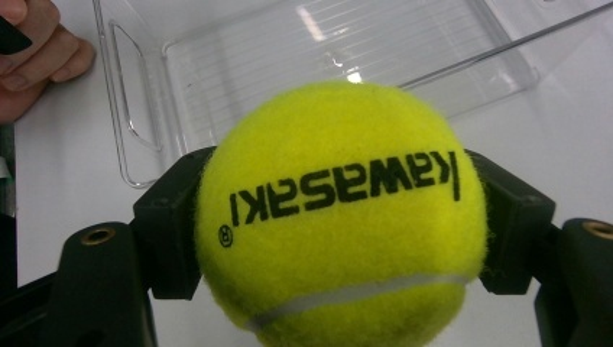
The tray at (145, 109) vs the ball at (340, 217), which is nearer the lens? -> Should be the ball.
